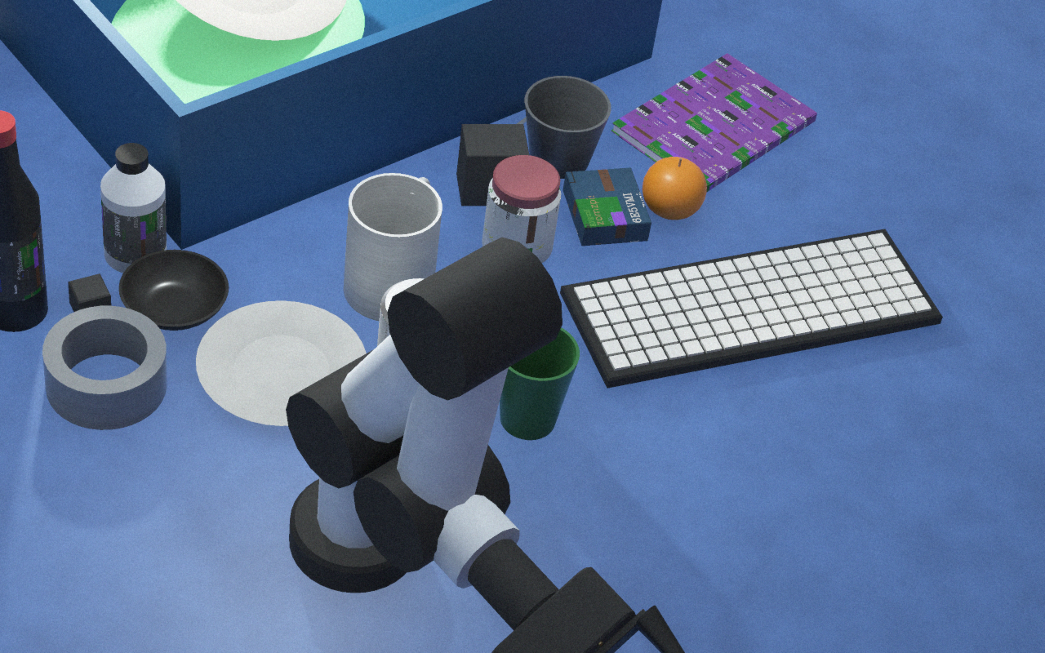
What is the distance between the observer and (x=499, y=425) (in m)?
1.94

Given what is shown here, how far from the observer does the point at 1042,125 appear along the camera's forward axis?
7.655ft

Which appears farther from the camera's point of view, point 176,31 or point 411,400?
point 176,31

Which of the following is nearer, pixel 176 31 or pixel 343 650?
pixel 343 650

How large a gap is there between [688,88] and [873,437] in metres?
0.50

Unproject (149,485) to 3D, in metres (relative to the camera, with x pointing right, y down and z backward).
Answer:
(-0.327, 0.139, -1.850)

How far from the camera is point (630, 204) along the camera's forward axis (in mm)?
2131

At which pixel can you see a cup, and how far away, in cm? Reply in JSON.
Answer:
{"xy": [565, 121], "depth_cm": 221.4}

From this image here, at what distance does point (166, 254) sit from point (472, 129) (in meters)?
0.34

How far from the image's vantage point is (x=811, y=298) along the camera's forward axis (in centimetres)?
208.2

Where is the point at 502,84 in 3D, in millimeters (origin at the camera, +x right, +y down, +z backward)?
(-21, -254, -2206)

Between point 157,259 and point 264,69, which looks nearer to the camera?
point 157,259

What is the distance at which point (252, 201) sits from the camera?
6.811ft

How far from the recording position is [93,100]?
209.5cm

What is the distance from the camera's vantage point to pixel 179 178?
1992mm

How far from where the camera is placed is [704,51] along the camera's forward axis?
2.36 m

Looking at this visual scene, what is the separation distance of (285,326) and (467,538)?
43.0cm

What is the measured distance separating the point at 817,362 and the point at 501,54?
46.0 centimetres

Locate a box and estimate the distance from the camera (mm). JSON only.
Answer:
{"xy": [606, 206], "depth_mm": 2124}
